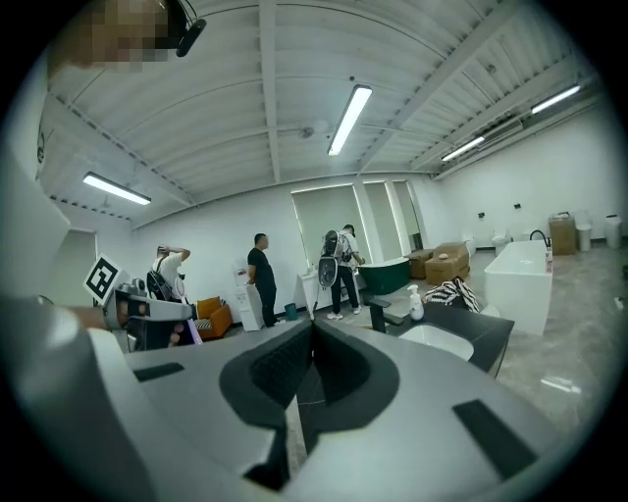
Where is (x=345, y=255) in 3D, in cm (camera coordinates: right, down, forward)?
(47.9, 10.4, 223.6)

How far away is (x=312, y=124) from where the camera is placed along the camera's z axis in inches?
54.77

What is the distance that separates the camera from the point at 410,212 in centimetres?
367.6

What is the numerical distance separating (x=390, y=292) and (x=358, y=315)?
2.888 feet

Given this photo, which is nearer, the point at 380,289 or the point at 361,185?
the point at 380,289

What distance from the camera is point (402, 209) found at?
3.62 meters

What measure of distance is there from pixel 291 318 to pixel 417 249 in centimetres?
371.3

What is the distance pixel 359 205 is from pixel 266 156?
2286 mm

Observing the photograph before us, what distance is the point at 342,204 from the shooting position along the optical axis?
3311mm

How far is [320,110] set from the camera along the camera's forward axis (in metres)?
1.46

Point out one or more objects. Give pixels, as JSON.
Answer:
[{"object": "counter", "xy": [491, 338]}]

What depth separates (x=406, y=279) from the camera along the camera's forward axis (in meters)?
2.74

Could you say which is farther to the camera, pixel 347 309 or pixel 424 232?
pixel 424 232

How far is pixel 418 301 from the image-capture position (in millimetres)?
583

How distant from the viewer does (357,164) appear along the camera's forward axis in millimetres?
3061

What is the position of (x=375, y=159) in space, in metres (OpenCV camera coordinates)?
(1.400, -2.063, 2.980)

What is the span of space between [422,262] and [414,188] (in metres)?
2.27

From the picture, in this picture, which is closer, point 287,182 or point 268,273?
point 268,273
